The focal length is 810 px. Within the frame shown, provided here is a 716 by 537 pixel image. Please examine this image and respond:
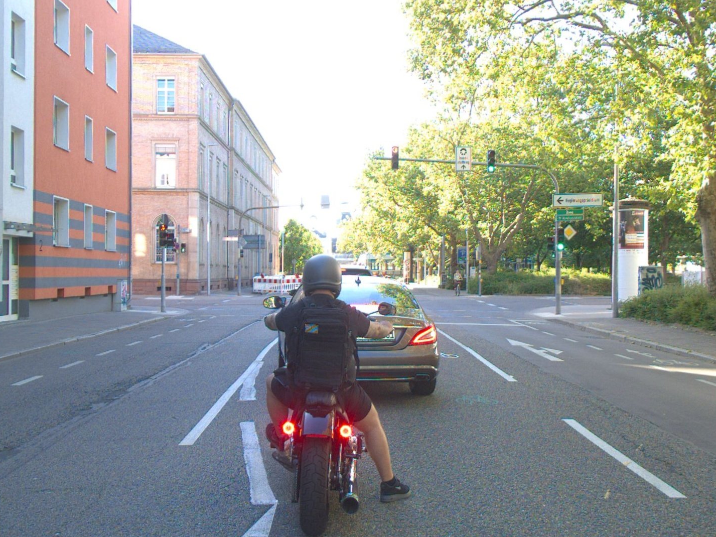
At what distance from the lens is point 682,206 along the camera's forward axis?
86.3 ft

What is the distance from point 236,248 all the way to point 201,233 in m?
12.6

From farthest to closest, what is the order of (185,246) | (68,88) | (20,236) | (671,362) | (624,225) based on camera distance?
1. (185,246)
2. (624,225)
3. (68,88)
4. (20,236)
5. (671,362)

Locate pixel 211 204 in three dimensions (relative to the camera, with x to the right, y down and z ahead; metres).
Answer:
(-9.58, -4.00, 53.31)

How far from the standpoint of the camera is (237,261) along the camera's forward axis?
63.4 meters

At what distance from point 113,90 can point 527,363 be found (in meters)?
20.5

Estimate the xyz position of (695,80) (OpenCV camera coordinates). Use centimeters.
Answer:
(768, -408, 1838)

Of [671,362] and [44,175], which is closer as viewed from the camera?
[671,362]

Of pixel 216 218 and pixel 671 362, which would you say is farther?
pixel 216 218

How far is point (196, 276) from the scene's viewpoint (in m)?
48.2

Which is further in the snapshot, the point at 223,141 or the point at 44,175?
the point at 223,141

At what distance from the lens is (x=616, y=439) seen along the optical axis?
767cm

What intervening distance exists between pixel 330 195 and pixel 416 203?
19763mm

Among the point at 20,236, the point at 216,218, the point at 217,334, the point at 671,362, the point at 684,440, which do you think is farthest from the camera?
the point at 216,218

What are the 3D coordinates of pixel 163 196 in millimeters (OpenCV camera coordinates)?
(-11576, -4046, 48217)

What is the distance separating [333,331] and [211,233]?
4995 cm

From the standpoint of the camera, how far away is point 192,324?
78.4 feet

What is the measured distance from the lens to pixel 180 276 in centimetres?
4804

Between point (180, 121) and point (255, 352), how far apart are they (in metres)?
35.3

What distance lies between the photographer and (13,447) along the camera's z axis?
24.0 ft

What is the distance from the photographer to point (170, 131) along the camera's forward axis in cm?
4823

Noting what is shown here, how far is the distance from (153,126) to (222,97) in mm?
9659

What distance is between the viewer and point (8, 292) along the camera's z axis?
21.2 meters
